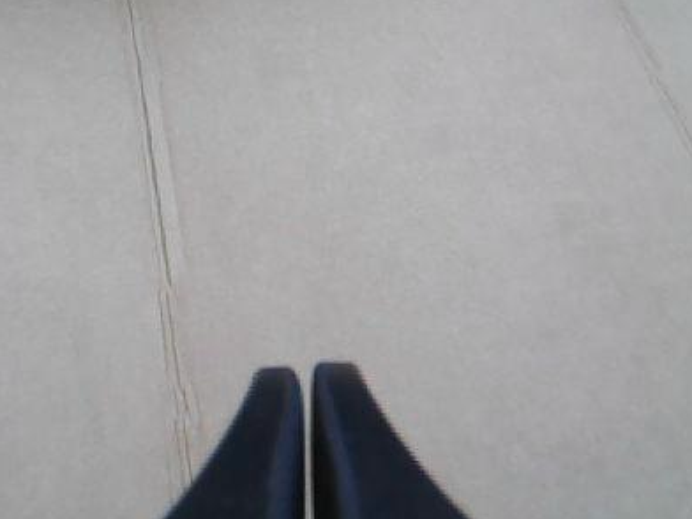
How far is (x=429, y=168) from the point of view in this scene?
0.286 metres

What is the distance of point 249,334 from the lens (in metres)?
0.258

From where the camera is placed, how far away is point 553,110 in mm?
299

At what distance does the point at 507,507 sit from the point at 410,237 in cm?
8.3

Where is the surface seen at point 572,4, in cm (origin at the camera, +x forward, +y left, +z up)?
(32.1, -8.3, 9.4)

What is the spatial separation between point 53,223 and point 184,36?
8.5cm

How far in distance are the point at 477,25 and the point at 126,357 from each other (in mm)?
170

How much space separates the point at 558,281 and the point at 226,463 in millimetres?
195

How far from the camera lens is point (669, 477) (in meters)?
0.245

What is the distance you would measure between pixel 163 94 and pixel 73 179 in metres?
0.043

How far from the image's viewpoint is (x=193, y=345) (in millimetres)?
256

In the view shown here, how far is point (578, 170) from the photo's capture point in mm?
288

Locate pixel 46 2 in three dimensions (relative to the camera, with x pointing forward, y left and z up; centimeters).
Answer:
(31.3, 11.0, 9.5)

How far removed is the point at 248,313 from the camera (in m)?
0.261

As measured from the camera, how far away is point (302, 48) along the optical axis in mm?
307

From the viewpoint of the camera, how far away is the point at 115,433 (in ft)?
0.803

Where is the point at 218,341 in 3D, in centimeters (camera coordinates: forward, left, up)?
(25.7, 3.8, -2.4)

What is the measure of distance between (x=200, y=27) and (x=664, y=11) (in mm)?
169
